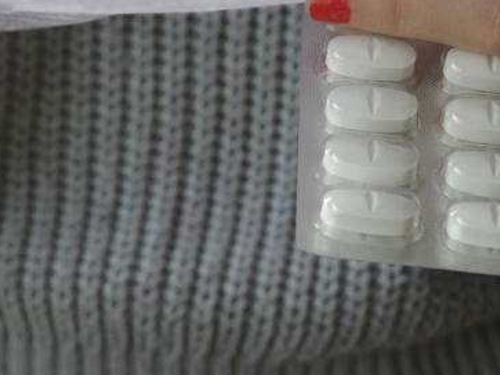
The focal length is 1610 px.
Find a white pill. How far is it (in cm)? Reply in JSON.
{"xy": [371, 108], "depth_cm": 32.3}
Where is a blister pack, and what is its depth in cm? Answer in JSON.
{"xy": [425, 156], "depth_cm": 33.0}
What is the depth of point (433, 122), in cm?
33.0
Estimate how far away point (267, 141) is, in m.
0.41
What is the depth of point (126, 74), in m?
0.41
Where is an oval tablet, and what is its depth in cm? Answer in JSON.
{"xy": [492, 173], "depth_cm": 31.8}
